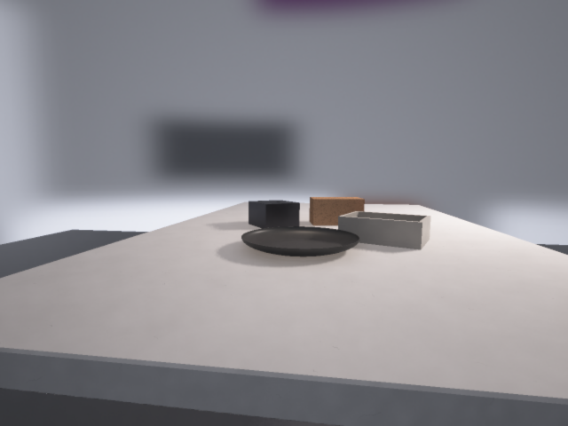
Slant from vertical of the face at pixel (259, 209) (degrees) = 1
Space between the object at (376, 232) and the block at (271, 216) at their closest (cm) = 13.2
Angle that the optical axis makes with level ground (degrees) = 7
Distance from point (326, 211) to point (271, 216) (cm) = 13.3
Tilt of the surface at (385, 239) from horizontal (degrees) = 90
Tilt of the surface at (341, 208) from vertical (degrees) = 0
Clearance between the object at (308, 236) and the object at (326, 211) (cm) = 14.2
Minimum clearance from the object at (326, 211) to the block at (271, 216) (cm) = 3.3
